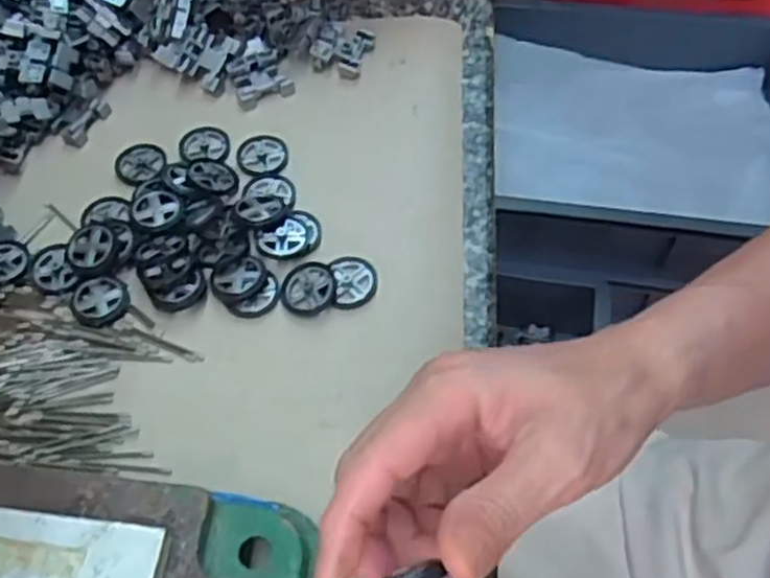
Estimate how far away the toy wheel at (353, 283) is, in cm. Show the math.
Edge pixels: (351, 256), (351, 310)
True span ~ 2.6 cm
Span in the image = 310 - 256 = 54 px
Focal length ~ 820 px
Depth = focal length * true span / span in the image = 820 * 2.6 / 54 = 39.5 cm
